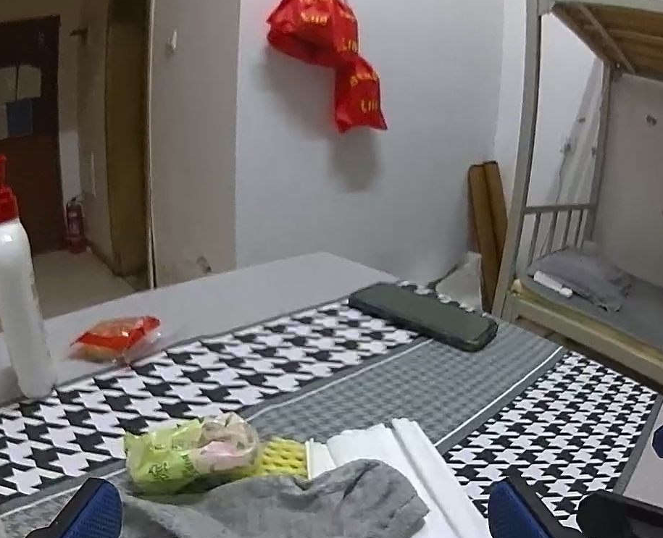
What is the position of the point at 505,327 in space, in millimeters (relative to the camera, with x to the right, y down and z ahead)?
(204, 62, 491)

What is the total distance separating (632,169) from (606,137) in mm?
201

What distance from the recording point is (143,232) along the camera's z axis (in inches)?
106.29

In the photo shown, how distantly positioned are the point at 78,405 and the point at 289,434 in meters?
0.172

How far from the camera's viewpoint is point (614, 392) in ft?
1.204

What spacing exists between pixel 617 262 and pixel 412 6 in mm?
1529

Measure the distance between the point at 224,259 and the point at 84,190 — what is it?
2.359 m

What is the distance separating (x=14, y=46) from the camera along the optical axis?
259.1cm

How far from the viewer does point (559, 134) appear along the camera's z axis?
2.077 meters

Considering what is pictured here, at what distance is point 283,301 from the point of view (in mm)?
518

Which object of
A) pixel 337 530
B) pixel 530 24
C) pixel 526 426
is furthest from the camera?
pixel 530 24

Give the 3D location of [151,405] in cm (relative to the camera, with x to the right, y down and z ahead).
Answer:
(-13.9, 10.2, 31.2)

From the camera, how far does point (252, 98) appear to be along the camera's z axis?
1.351m

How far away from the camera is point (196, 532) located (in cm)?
17.4

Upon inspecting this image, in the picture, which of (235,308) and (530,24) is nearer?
(235,308)

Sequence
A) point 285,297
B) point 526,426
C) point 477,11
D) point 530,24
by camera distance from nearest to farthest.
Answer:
1. point 526,426
2. point 285,297
3. point 530,24
4. point 477,11

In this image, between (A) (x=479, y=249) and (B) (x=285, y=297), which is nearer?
(B) (x=285, y=297)

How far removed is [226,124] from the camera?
1.396 m

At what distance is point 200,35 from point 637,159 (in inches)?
78.36

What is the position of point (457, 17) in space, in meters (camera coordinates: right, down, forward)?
(0.623, -1.268, 1.892)

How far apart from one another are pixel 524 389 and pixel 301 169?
130.1 cm

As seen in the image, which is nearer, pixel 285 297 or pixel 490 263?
pixel 285 297

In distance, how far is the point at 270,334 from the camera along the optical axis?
43.8 centimetres
